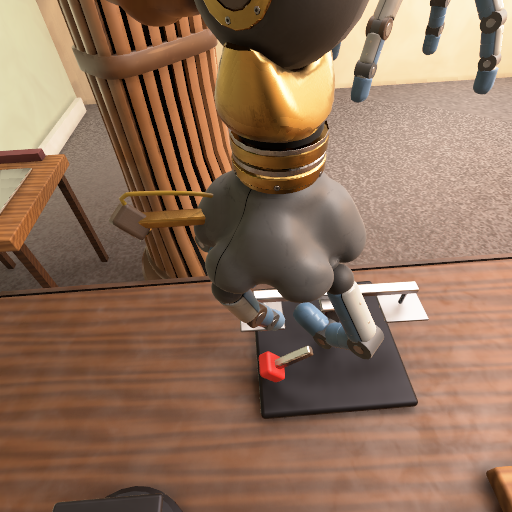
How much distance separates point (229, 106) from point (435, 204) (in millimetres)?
2072

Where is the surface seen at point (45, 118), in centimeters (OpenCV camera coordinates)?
(-157.0, -102.6, 245.0)

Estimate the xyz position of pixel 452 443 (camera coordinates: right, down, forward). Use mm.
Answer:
(258, 246, 431)

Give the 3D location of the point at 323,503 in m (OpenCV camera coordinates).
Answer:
(0.081, 0.296, 0.393)

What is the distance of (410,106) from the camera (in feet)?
9.239

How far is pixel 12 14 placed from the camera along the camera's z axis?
2168 millimetres

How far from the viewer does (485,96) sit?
2.898 metres

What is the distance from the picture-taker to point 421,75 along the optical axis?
122.35 inches

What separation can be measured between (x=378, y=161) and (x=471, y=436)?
2.097 metres

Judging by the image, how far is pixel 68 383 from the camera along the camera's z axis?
1.653ft

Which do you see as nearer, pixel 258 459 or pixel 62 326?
pixel 258 459

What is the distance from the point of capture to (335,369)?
488 millimetres

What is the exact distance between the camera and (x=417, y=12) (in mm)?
2739

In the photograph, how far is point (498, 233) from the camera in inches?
68.55

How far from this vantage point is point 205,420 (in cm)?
46.1

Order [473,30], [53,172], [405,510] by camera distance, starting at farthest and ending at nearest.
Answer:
[473,30], [53,172], [405,510]

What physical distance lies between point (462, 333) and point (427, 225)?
1.433 m

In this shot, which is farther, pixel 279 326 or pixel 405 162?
pixel 405 162

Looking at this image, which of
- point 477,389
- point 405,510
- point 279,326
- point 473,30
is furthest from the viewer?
point 473,30

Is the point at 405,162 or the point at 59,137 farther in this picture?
the point at 59,137

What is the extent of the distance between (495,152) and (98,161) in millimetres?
2806

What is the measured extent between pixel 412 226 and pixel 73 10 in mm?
1702

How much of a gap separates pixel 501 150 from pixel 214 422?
8.945ft
